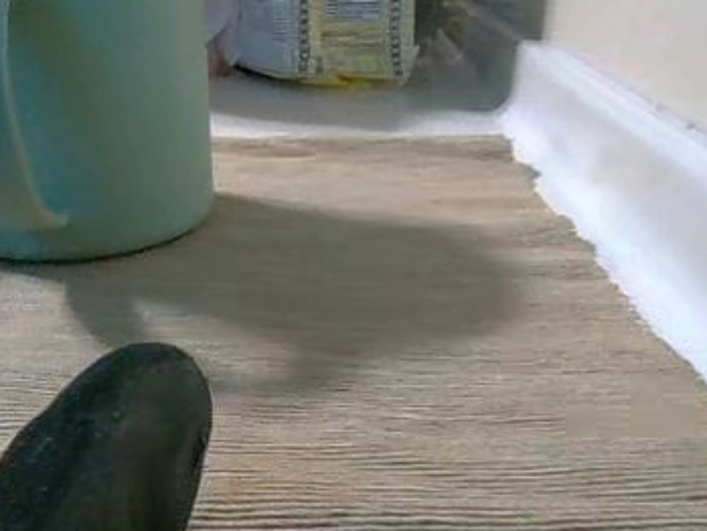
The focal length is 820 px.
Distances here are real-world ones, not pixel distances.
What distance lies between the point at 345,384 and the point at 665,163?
0.358 ft

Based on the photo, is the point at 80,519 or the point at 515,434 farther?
the point at 515,434

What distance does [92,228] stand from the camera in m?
0.202

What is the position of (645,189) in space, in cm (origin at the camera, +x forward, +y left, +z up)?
(21.7, -7.8, 2.0)

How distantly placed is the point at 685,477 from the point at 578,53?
0.230 m

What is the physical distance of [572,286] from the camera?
7.86 inches

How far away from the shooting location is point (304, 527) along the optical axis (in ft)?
0.385

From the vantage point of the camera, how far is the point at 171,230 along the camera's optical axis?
0.721 ft

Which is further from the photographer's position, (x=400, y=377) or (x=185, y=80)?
(x=185, y=80)

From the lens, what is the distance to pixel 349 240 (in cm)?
22.6

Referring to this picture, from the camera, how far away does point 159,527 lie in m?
0.083

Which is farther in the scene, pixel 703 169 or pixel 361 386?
pixel 703 169

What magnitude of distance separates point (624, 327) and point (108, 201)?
12.4 cm

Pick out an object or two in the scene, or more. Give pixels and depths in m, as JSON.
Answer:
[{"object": "mug", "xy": [39, 59], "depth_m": 0.181}]

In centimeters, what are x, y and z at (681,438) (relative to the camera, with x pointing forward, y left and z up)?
(13.8, -5.7, -3.0)

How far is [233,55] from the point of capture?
0.445 m

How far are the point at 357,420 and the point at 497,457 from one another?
2.6cm

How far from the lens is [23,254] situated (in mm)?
203
